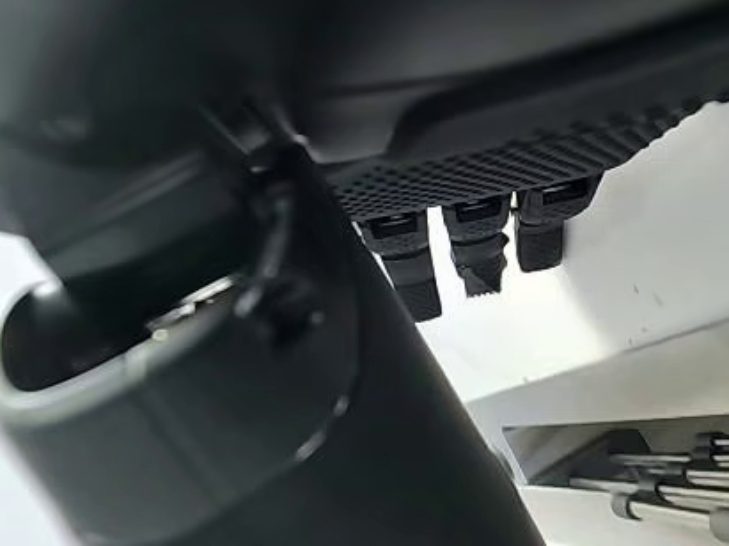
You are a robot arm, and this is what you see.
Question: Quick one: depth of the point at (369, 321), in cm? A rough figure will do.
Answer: 7 centimetres

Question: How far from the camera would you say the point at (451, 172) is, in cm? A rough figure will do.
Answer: 9 centimetres

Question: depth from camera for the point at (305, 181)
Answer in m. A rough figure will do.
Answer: 0.07 metres

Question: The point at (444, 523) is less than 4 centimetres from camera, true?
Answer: No

